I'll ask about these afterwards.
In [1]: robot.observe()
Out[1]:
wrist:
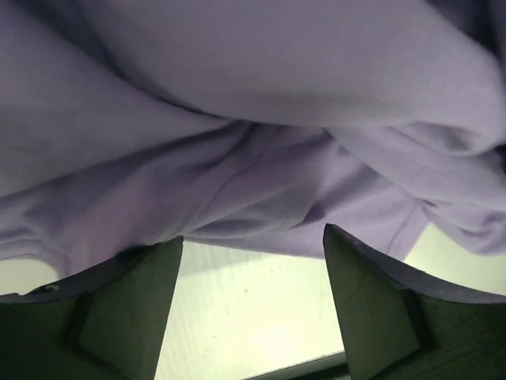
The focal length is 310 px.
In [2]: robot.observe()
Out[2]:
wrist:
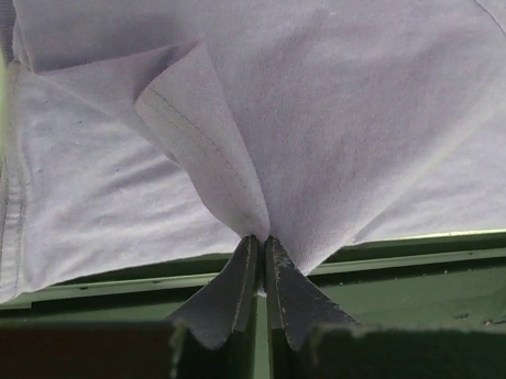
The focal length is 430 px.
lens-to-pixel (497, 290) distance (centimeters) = 38
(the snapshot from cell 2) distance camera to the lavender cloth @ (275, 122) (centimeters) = 20
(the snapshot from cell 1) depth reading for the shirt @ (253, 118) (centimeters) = 12
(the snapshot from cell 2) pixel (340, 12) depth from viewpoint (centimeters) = 18
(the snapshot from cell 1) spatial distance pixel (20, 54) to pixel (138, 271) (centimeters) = 7
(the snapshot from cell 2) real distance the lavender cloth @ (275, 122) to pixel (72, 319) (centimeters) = 16
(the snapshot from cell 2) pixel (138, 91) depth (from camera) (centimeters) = 17
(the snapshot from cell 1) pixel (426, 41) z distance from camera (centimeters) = 11
